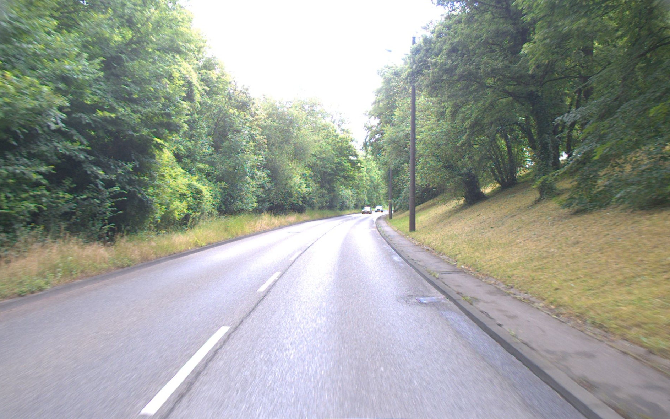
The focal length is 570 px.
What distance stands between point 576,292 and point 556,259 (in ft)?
8.93

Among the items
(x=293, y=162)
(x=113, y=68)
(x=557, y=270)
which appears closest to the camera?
(x=557, y=270)

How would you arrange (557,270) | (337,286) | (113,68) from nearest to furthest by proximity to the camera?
1. (557,270)
2. (337,286)
3. (113,68)

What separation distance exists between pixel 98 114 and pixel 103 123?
0.26m

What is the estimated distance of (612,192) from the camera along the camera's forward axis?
1336cm

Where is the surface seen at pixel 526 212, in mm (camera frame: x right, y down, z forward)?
(6365, 85, 19072)

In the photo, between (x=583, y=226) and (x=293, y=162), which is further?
(x=293, y=162)

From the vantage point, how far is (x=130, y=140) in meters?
16.4

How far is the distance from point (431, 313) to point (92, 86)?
8.76 meters

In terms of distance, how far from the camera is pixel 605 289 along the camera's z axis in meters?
8.13

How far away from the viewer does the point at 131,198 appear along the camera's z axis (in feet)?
53.4

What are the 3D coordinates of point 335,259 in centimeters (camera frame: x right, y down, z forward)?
(2, 139, 1670)

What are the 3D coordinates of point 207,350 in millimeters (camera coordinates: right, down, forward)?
(-1364, 1435, 6162)

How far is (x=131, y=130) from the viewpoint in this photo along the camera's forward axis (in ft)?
44.1

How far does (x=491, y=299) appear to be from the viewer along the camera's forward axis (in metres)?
8.99

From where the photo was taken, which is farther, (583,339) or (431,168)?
(431,168)

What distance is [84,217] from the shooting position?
1414 cm

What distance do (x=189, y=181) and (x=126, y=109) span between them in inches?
419

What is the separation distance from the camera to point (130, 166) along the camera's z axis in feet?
54.9

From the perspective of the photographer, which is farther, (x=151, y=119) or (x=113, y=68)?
(x=151, y=119)

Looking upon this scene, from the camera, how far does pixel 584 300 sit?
7.90 metres

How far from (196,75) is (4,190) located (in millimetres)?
18561

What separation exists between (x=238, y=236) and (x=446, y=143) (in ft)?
45.9
